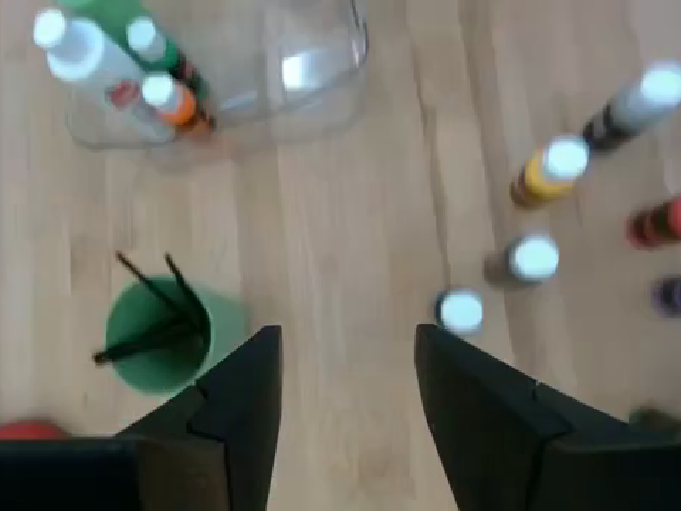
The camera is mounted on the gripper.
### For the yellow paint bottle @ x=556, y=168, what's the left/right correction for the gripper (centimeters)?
right by 16.4 centimeters

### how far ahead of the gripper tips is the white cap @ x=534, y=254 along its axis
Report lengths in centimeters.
approximately 19.9 centimeters

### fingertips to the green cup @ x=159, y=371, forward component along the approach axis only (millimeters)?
approximately 196 millimeters

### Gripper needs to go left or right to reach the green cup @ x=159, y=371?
left

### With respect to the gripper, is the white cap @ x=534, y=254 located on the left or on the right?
right

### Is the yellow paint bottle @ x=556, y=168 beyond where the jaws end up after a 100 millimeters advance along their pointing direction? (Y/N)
Y

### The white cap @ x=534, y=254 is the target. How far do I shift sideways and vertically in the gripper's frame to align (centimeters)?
right by 14.7 centimeters, down by 4.8 centimeters

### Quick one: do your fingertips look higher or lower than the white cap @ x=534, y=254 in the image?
lower

